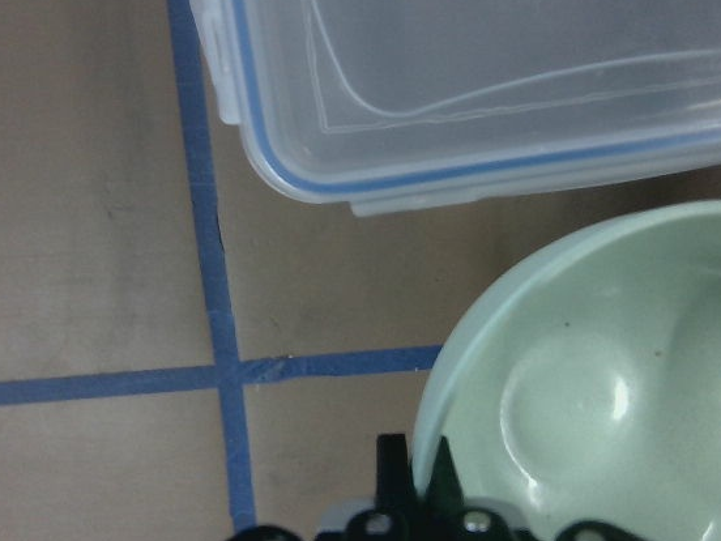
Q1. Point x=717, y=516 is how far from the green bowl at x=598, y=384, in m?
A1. 0.05

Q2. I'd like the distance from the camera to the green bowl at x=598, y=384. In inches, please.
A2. 7

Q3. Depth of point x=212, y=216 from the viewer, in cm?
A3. 24

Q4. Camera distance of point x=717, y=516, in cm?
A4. 18

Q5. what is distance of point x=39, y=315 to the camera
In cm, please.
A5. 24

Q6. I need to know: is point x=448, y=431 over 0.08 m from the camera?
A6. yes

